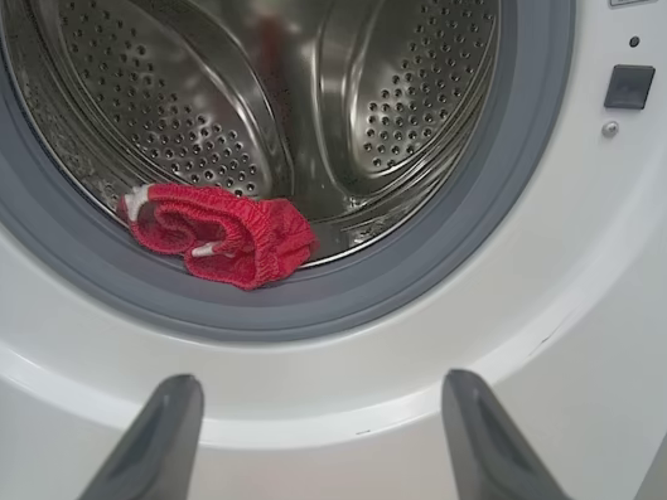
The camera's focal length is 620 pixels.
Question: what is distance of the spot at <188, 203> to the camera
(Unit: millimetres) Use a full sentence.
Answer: Looking through the camera, the spot at <188, 203> is about 428 mm away.

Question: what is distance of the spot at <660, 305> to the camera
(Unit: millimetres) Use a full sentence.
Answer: Looking through the camera, the spot at <660, 305> is about 382 mm away.

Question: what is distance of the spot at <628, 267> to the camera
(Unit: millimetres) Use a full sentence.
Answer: Looking through the camera, the spot at <628, 267> is about 369 mm away.

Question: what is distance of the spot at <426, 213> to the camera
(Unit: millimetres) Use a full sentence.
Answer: Looking through the camera, the spot at <426, 213> is about 394 mm away.

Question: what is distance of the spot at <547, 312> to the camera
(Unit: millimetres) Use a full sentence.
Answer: Looking through the camera, the spot at <547, 312> is about 393 mm away.

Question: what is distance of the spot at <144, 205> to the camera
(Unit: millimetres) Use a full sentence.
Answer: Looking through the camera, the spot at <144, 205> is about 429 mm away.

